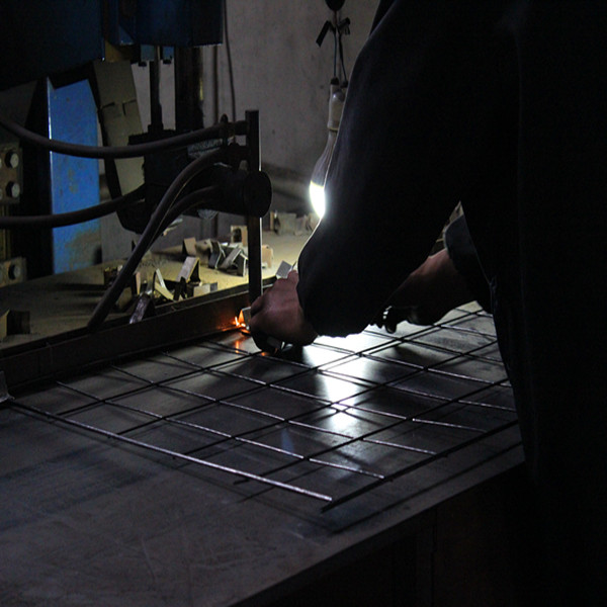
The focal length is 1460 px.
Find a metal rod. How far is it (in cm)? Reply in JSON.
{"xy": [172, 452], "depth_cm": 213.0}
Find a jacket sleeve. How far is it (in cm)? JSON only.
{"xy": [467, 260], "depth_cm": 244.9}
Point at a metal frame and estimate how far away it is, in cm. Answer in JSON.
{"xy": [263, 405], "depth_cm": 231.8}
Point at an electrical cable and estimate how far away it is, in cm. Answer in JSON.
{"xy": [150, 235], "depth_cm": 246.6}
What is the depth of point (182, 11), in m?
2.442
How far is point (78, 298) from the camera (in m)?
2.706
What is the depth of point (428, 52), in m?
1.959
